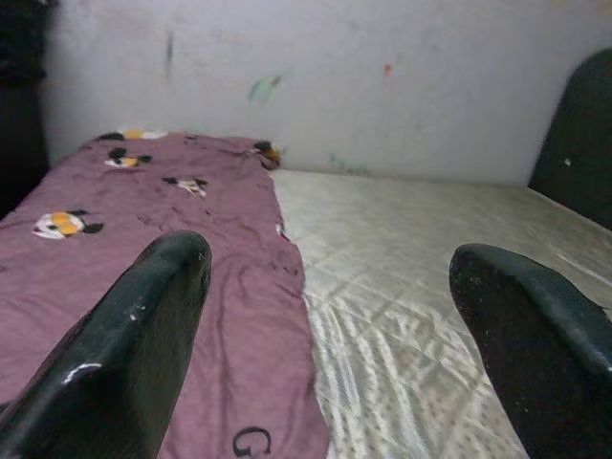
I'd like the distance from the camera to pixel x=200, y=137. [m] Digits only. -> 1.317
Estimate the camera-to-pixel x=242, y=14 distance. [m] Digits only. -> 1.212
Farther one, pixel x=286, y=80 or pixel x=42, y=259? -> pixel x=286, y=80
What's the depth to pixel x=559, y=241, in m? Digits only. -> 1.158
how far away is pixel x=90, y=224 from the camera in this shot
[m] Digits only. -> 0.836
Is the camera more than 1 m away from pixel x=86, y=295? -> Nope.
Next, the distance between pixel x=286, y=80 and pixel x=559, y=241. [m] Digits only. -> 0.993
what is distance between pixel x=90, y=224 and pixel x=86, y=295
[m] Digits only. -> 0.254
